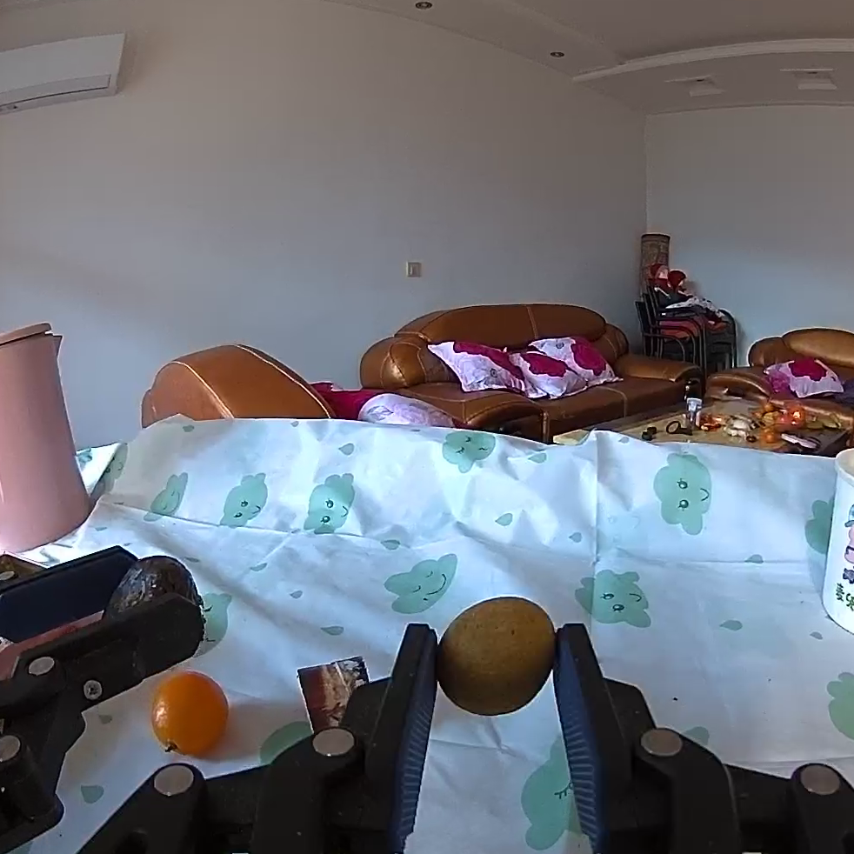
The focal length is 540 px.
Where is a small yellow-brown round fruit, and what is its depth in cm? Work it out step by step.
Position in the image: (496, 650)
Opposite edges: (496, 598), (496, 714)
Span in the image = 714 - 598 = 116 px
True span ≈ 2.6 cm
Distance from the camera = focal length × true span / span in the image = 540 × 2.6 / 116 = 12.1 cm
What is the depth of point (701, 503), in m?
0.371
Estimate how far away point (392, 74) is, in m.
2.355
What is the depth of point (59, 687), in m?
0.081
